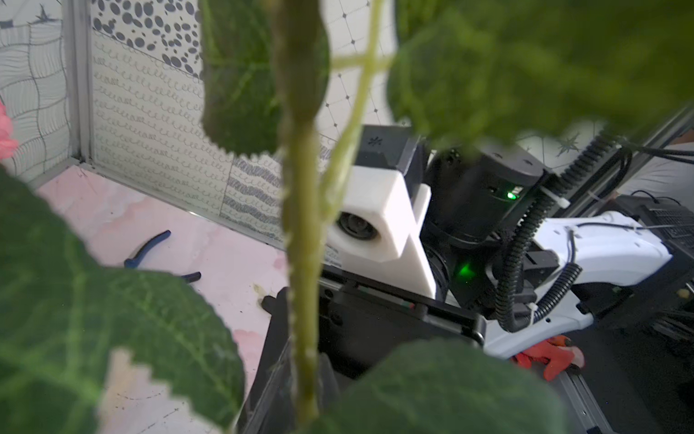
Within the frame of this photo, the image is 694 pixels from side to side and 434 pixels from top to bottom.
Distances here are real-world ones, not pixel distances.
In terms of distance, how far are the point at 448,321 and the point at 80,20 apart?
0.723 m

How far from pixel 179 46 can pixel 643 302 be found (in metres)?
0.761

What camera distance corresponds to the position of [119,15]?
0.493 m

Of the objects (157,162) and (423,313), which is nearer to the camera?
(423,313)

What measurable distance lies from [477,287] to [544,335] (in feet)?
0.909

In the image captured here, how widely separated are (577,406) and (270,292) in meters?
0.757

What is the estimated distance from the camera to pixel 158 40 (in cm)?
51.6

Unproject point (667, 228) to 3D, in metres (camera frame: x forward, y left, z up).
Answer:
(0.401, -0.358, -0.010)

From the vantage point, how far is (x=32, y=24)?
422mm

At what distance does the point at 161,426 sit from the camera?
0.390m

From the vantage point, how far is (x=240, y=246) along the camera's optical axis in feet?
2.146

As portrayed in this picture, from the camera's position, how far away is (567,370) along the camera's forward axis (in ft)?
2.927

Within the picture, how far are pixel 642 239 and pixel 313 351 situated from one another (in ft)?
1.399

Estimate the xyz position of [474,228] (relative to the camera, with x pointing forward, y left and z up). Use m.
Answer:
(0.212, -0.080, -0.006)

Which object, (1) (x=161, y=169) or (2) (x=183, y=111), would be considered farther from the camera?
(1) (x=161, y=169)

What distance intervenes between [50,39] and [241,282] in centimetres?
53.6

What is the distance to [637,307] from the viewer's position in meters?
0.410

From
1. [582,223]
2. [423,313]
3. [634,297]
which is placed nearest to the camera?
[423,313]

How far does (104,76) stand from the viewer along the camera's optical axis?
0.554 m

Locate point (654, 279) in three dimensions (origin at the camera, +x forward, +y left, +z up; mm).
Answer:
(391, -333, -62)

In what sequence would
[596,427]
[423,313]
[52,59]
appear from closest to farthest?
[423,313] → [52,59] → [596,427]

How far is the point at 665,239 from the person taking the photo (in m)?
0.389

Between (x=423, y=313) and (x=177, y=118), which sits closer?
(x=423, y=313)
